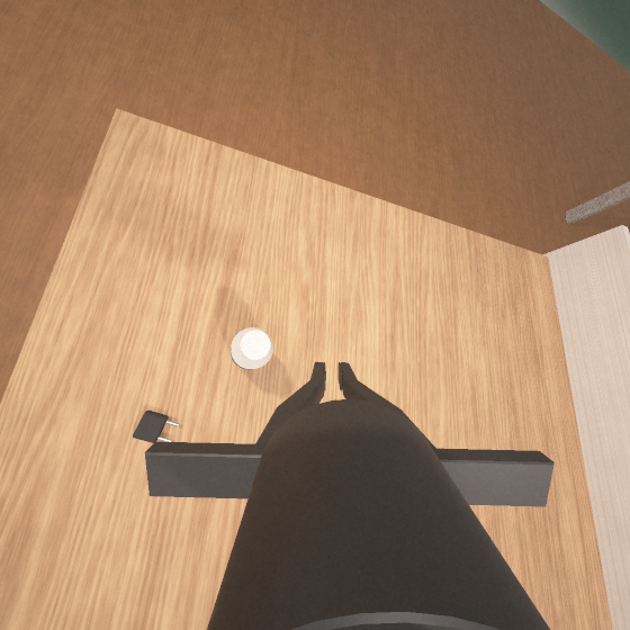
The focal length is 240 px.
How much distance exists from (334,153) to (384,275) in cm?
115.5

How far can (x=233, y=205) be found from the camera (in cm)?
40.0

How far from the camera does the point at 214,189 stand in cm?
39.5

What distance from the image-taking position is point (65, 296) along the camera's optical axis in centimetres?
30.3

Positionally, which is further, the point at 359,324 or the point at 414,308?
the point at 414,308

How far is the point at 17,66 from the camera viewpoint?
0.905 meters

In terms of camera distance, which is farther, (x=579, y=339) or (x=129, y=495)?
(x=579, y=339)

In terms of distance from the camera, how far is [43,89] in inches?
36.09

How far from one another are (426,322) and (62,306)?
21.96 inches

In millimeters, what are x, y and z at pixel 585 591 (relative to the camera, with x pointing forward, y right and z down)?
(459, 509, 519)

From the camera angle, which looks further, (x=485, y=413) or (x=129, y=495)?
(x=485, y=413)

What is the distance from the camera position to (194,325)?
342mm

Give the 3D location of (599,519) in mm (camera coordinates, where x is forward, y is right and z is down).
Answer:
(498, 580, 417)

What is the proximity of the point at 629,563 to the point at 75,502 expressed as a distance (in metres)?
0.904

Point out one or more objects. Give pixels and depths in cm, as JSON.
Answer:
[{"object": "bottle", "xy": [251, 349], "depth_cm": 24.7}, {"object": "plug", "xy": [152, 426], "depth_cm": 29.1}]

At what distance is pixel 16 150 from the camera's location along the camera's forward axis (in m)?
0.847

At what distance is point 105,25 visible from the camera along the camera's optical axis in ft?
3.447

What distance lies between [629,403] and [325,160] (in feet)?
4.557
